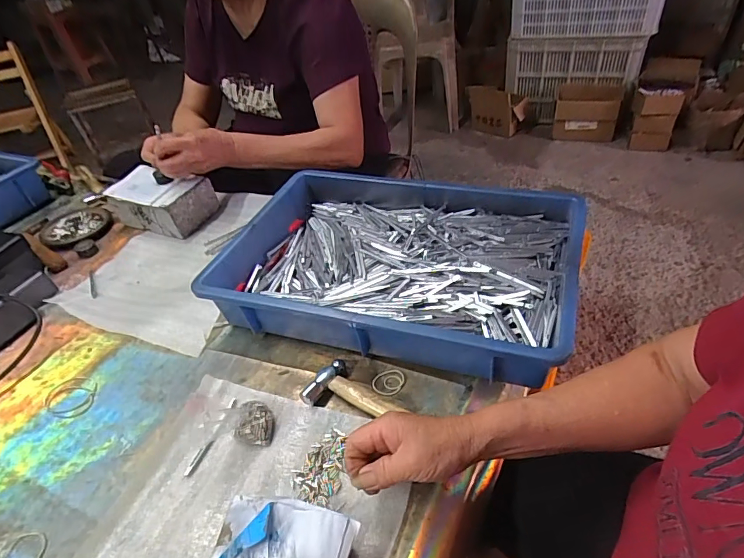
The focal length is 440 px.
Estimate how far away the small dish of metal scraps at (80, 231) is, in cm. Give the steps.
Edge pixels: (41, 241), (112, 215)
True size ≈ 13.4 cm
Size in pixels = √((112 − 41)² + (241 − 215)²) = 76 px
Depth = focal length × true size / size in pixels = 440 × 13.4 / 76 = 77.6 cm
